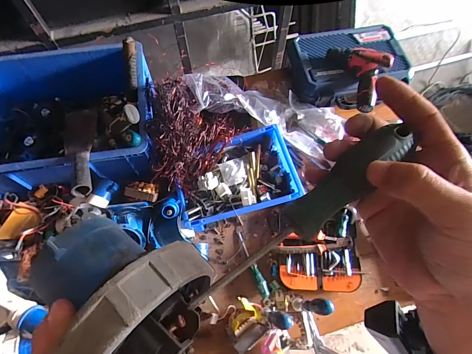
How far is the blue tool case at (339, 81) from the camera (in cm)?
92.7
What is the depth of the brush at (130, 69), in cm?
70.8
